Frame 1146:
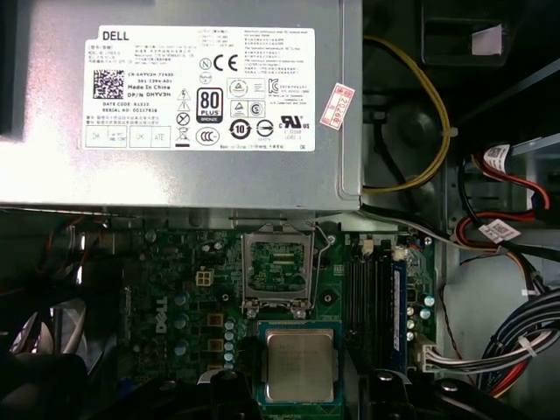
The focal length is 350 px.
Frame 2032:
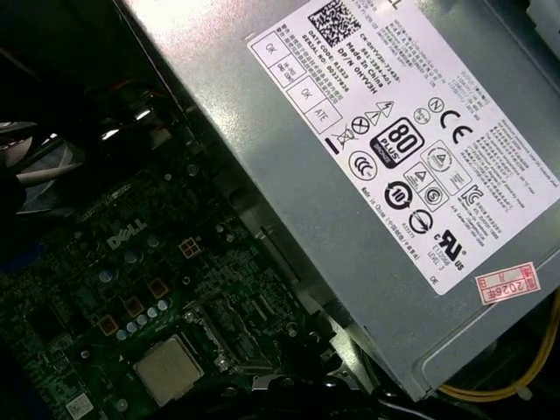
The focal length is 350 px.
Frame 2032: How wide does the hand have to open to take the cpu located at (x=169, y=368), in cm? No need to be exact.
3
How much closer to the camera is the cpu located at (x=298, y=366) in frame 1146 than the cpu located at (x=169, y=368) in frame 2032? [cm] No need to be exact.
6
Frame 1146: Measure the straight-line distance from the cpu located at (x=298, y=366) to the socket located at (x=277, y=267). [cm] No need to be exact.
11
